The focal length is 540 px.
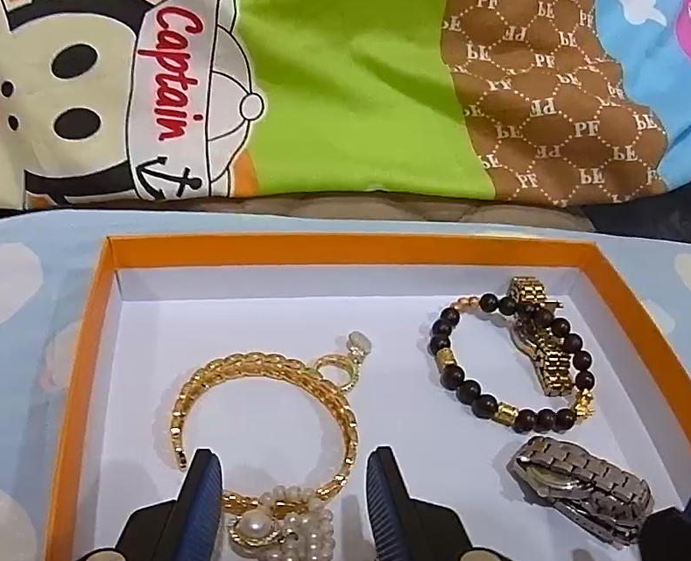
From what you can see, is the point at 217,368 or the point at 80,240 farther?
the point at 80,240

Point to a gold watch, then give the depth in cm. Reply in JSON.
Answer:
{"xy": [540, 330], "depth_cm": 21.2}

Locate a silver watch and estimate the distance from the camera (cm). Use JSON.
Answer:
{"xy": [581, 484], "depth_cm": 15.1}

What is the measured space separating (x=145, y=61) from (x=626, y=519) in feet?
1.065

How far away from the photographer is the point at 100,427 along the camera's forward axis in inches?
5.87

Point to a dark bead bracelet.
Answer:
[511,366]

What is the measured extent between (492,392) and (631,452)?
6.2 cm

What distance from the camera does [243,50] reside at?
0.994ft

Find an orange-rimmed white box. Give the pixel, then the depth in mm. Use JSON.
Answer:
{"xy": [82, 366], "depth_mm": 143}

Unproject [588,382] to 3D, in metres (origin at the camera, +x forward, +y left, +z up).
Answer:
(0.188, -0.093, -0.037)

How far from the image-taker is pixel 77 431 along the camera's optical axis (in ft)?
0.427

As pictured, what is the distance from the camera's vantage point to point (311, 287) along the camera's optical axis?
8.36 inches

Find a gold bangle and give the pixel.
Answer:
[265,417]

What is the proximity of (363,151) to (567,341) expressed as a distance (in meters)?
0.181

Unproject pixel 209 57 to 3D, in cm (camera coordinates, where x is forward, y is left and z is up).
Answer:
(30.2, 8.0, 13.8)

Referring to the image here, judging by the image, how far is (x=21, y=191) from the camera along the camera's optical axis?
0.268 m

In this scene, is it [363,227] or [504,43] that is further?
[504,43]

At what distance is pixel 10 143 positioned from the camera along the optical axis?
0.255 meters

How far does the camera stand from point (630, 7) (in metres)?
0.377

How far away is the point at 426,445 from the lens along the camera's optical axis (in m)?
0.172

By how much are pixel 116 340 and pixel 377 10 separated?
0.854 feet

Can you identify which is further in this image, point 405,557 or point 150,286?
point 150,286
